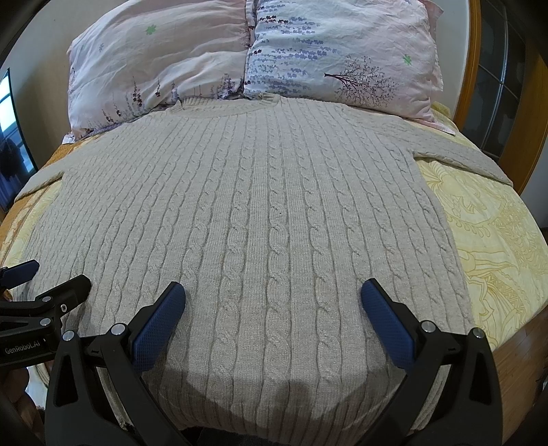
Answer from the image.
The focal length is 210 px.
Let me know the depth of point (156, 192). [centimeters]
17.1 centimetres.
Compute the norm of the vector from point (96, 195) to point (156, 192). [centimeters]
9.1 centimetres.
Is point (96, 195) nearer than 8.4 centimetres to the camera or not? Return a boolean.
False
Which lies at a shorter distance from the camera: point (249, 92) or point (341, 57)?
Point (341, 57).
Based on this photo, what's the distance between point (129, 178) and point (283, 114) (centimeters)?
22.6 centimetres.
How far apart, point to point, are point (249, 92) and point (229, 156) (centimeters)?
21.7 centimetres.
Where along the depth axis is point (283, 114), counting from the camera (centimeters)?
28.4 centimetres.
